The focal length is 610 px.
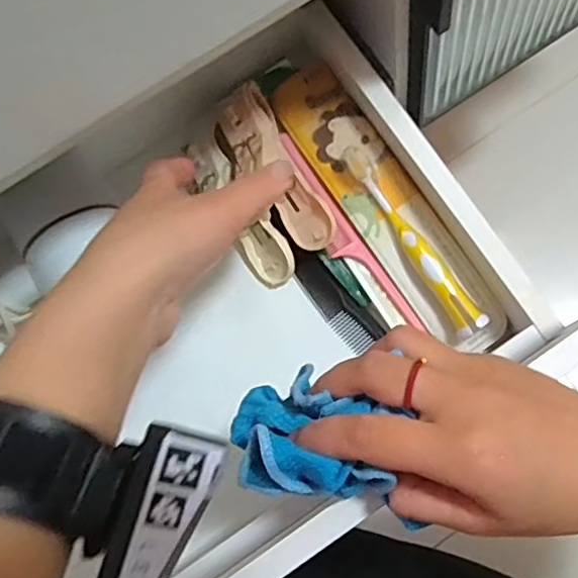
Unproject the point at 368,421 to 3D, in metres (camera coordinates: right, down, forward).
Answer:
(0.032, 0.053, 0.238)

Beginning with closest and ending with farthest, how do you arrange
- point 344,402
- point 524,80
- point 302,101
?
1. point 344,402
2. point 302,101
3. point 524,80

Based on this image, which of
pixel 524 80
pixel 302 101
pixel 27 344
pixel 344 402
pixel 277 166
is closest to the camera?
pixel 27 344

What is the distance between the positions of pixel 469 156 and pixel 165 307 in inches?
29.42

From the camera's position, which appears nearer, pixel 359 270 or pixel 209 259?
pixel 209 259

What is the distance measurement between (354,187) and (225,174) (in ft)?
0.288

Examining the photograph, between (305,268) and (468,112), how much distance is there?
1.870ft

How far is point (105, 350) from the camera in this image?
0.804ft

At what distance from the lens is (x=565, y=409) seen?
0.240 metres

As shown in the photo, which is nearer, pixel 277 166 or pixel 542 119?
pixel 277 166

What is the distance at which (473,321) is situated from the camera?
1.267ft

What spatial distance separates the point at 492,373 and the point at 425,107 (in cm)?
29.3

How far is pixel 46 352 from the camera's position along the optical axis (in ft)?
0.767

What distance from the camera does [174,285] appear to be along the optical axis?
0.274m

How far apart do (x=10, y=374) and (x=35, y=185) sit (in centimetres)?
22.9

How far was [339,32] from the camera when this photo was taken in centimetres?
42.0

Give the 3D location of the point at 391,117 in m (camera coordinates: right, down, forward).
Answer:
(0.068, -0.111, 0.400)

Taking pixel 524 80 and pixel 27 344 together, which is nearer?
pixel 27 344

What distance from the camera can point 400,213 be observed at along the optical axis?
0.414 m

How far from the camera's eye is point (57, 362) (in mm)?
232

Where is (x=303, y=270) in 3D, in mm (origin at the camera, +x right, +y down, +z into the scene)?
(12, -13, 438)

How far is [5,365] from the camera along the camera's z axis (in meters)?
0.232

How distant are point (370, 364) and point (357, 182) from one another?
20.5cm
